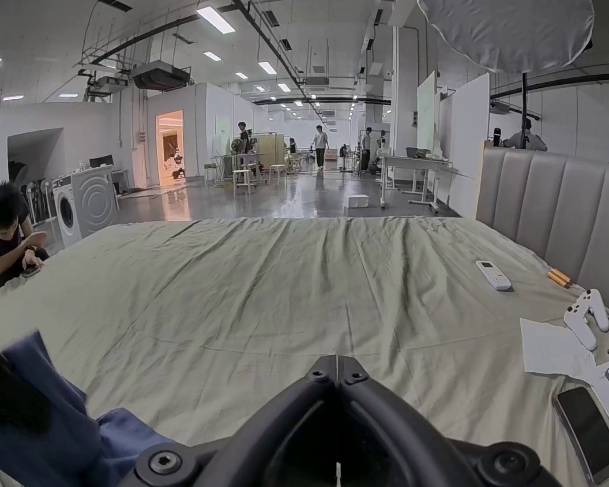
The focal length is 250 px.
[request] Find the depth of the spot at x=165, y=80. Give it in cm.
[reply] I'd estimate 531.3 cm.
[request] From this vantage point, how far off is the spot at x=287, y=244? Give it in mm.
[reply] I'd estimate 767 mm.
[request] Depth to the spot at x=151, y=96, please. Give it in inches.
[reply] The camera is 234.7 in from the spot at x=151, y=96.
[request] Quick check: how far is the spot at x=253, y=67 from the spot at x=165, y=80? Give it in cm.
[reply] Around 262.7 cm, point to point.
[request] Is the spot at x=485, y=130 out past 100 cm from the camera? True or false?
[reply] true
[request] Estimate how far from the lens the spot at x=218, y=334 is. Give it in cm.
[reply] About 38.9 cm from the camera.
